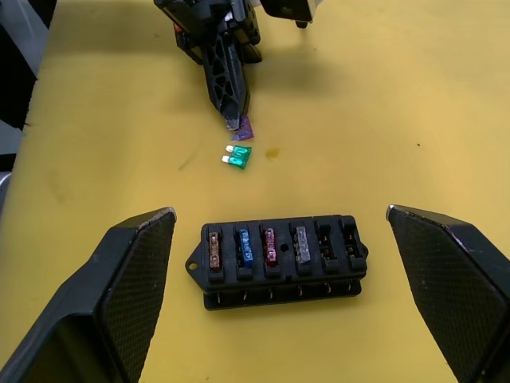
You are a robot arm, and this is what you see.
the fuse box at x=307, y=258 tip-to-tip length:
10.4 centimetres
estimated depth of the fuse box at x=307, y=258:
16.4 centimetres
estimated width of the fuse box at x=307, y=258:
4.6 centimetres
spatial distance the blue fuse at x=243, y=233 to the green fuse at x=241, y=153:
7.5 centimetres
